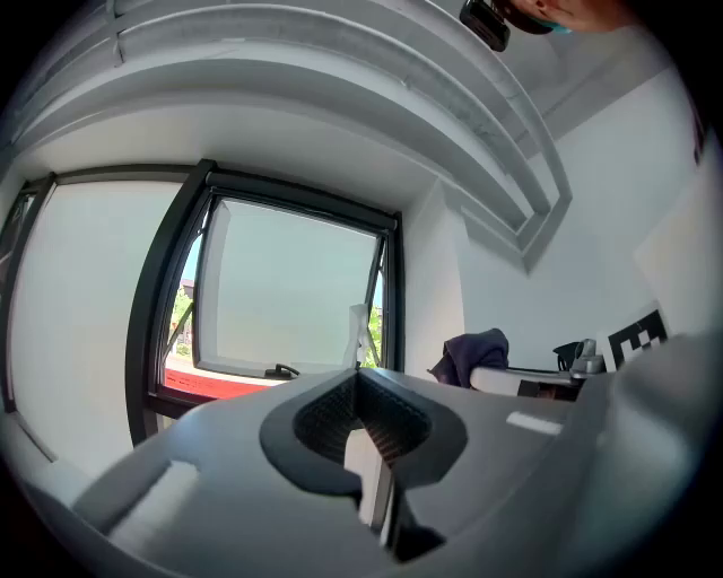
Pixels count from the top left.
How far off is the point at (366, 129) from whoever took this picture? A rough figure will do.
0.47 metres
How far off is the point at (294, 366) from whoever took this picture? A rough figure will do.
0.76 metres
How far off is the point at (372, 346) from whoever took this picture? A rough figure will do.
0.78 metres
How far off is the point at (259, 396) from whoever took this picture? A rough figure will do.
0.06 metres
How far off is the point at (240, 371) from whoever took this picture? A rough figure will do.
0.65 metres
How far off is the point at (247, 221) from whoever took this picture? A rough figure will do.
0.65 metres
